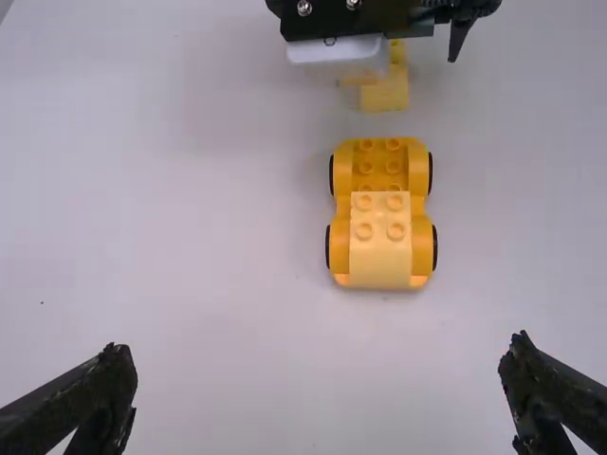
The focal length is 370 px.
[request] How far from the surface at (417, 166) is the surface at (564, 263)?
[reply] About 10.1 cm.
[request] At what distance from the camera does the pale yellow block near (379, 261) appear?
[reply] About 19.2 cm.
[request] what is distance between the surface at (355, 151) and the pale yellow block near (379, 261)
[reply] About 7.7 cm.
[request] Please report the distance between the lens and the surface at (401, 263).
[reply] About 19.1 cm.
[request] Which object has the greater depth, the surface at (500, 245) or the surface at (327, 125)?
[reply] The surface at (327, 125).
